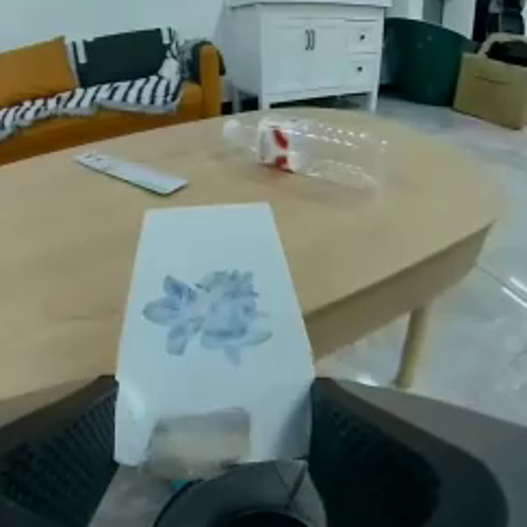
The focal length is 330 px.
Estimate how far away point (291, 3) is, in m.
1.662
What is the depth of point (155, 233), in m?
0.129
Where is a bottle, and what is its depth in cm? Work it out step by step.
Location: (317, 148)
Edges: (299, 173), (309, 120)
Size in pixels = √((309 − 299)² + (173 − 120)²) = 54 px
Actual size ≈ 6.5 cm
Distance = focal length × actual size / size in pixels = 330 × 6.5 / 54 = 39.7 cm
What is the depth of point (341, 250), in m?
0.271
